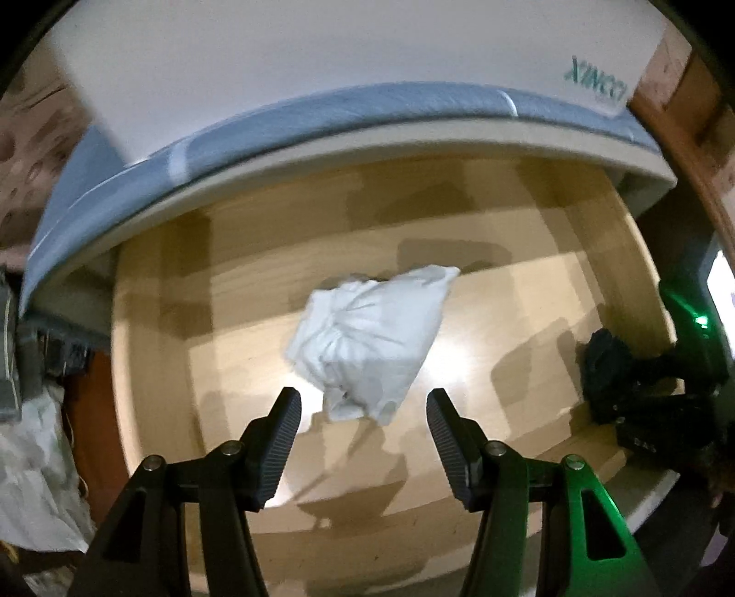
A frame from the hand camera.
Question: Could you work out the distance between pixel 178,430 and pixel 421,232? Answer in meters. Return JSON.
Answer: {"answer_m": 0.24}

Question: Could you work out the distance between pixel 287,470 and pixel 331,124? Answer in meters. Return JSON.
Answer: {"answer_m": 0.20}

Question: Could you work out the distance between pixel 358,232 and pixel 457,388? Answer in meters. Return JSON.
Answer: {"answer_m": 0.15}

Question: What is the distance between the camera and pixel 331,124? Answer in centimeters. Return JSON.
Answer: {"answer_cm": 8}

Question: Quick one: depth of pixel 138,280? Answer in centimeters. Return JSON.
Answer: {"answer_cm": 15}

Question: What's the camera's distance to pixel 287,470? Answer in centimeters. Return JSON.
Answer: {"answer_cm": 17}

